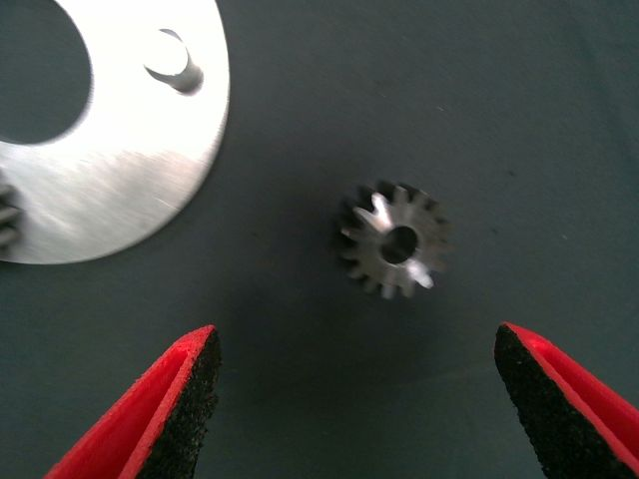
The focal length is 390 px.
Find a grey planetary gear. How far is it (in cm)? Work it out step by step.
Position in the image: (397, 235)
Edges: (395, 186), (395, 288)
Apparent span = 288 - 186 = 102 px
True span: about 4.4 cm
Depth = focal length * true span / apparent span = 390 * 4.4 / 102 = 16.8 cm
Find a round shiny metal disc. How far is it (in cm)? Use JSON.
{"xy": [98, 187], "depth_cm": 13.6}
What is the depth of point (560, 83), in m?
0.156
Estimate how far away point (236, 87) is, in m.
0.137
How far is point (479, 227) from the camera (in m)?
0.167
